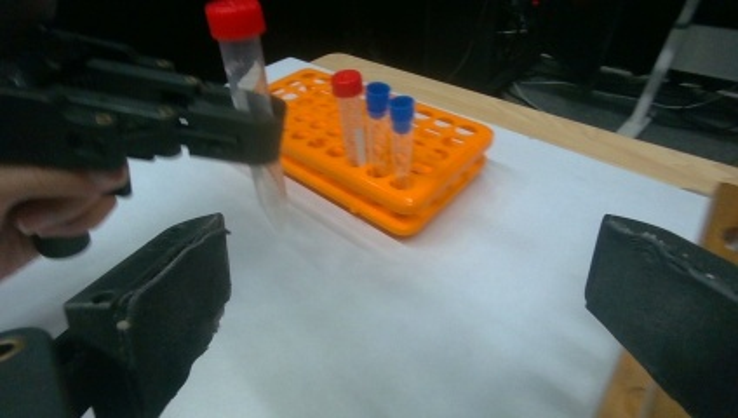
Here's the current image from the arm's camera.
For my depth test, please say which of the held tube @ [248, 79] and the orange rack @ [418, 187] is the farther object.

the orange rack

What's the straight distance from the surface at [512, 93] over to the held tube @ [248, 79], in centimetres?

about 184.9 centimetres

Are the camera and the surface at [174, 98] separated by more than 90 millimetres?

yes

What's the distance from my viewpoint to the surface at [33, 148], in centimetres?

about 14.5 centimetres

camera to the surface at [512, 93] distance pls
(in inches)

about 70.1 inches

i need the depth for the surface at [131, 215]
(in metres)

about 0.340 metres

